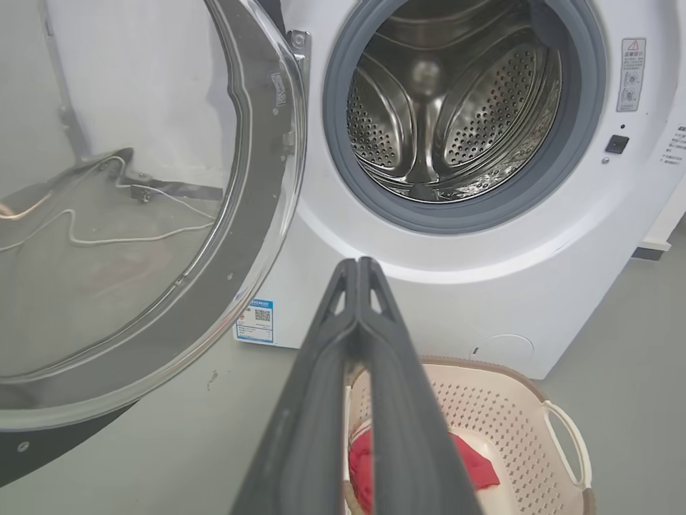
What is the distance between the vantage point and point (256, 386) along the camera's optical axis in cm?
64.2

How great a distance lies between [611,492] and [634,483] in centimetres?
5.3

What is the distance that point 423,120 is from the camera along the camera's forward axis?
0.786 m

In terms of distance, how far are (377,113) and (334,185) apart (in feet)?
1.215

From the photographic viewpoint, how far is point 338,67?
0.404 m

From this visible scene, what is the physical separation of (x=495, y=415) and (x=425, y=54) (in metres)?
0.693

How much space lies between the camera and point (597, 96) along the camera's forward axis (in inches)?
15.22

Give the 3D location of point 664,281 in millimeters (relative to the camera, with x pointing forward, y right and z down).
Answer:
(1028, 1013, 77)

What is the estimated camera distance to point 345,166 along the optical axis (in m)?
0.474

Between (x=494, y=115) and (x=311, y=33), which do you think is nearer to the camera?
(x=311, y=33)

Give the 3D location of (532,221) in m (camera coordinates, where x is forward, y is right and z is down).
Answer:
(0.490, 0.271, -0.052)

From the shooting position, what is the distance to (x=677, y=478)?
55.3 cm

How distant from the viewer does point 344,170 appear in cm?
47.6

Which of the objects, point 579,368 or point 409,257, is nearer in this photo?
point 409,257

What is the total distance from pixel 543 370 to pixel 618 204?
0.355 m

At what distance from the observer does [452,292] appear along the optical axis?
55.5 cm

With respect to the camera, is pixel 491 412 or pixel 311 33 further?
pixel 491 412

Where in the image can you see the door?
(253, 235)
